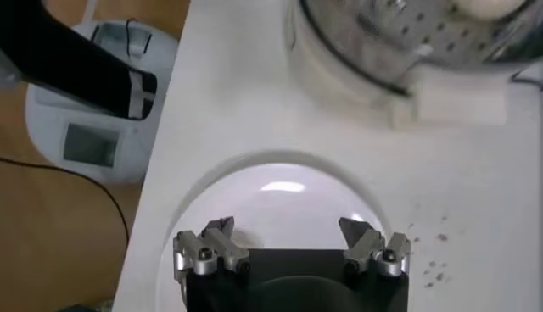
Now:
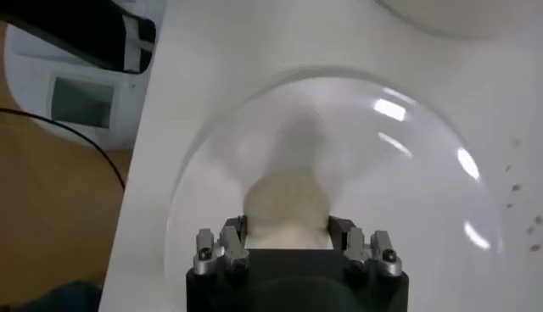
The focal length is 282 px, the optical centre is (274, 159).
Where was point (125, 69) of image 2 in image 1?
[130, 116]
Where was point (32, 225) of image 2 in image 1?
[37, 252]
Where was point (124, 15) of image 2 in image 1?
[130, 71]
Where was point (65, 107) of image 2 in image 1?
[76, 148]
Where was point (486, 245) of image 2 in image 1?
hidden
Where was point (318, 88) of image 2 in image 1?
[269, 169]
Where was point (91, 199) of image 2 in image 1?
[92, 228]
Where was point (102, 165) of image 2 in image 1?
[104, 197]
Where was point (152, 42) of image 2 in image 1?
[153, 93]
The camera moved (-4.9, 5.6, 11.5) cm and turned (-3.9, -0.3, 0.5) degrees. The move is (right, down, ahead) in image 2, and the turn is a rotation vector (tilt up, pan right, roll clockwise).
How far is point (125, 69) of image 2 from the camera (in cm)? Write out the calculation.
Match in image 1: (130, 116)
Lens distortion: small
With the camera's turn undone = (130, 116) rotated by (3.9, 0.3, -0.5) degrees = (130, 98)
Disparity in y = 98 - 69 = 29 px
Pixels from centre = 98 - 159 = -61 px
Depth = (focal length * move down - pixels from centre * move ahead) / disparity = (282 * 5.6 - (-61) * 11.5) / 29 = (1579.2 - (-701.5)) / 29 = 2280.7 / 29 = 78.6 cm
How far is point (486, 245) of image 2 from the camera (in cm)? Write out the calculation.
Match in image 1: hidden, so can't triangulate
Estimated depth: about 27.9 cm
